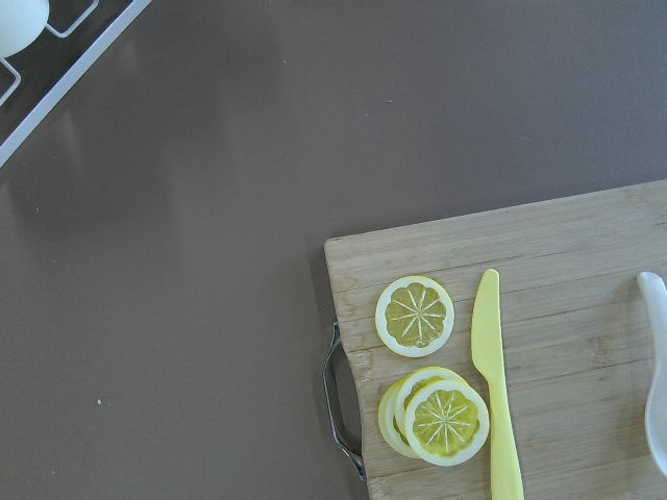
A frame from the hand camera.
| depth to the point at x=435, y=445 | 0.333 m. |
| camera range to the point at x=279, y=456 | 0.357 m. |
| camera range to the point at x=354, y=211 | 0.381 m. |
